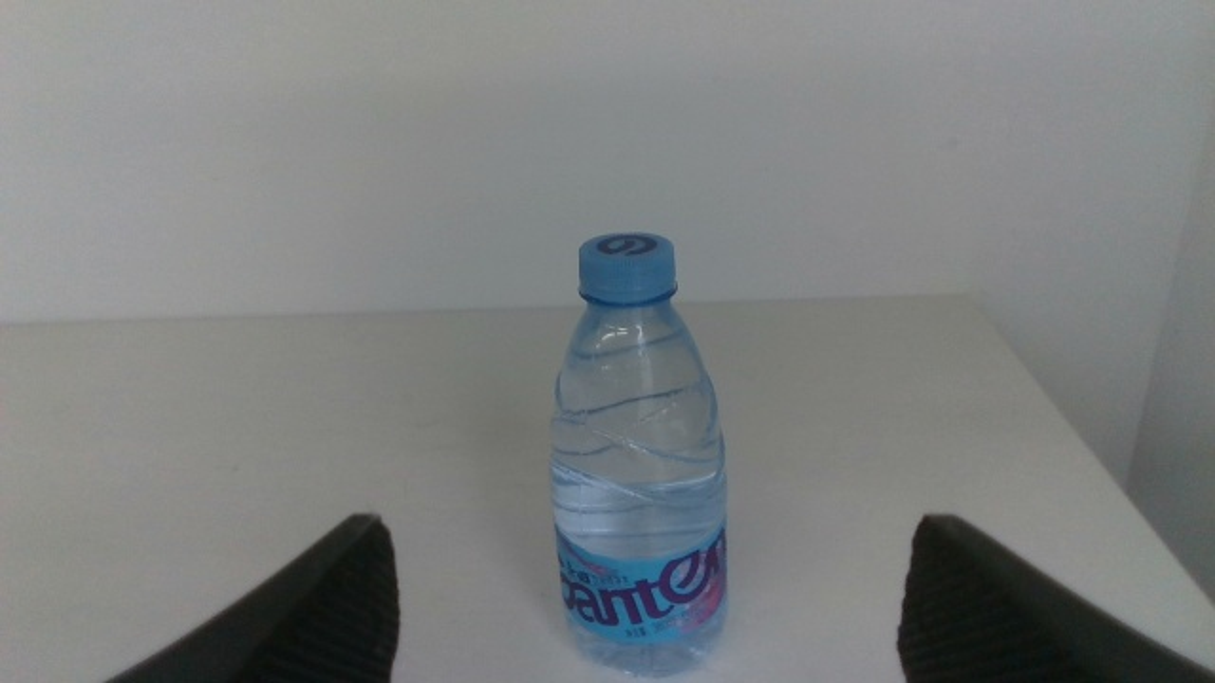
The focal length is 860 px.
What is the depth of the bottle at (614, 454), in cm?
29.2
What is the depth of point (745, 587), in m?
0.36
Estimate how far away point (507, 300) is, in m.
0.65
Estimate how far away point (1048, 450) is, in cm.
44.0
